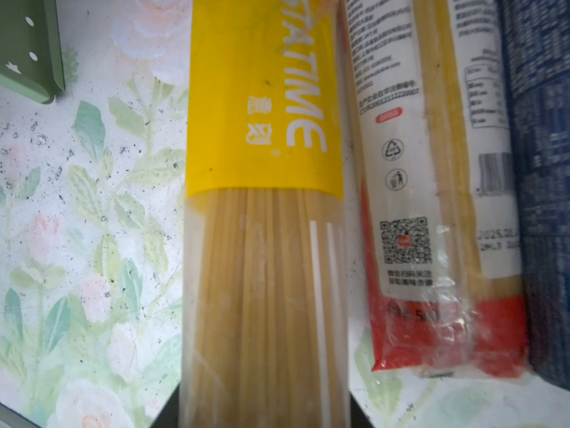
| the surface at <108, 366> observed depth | 0.186 m |
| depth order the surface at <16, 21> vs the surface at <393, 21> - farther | the surface at <16, 21> |
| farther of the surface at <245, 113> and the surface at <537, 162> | the surface at <537, 162> |
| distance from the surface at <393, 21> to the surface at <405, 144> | 0.064 m |
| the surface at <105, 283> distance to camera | 0.190 m |
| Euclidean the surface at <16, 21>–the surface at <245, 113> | 0.257 m |
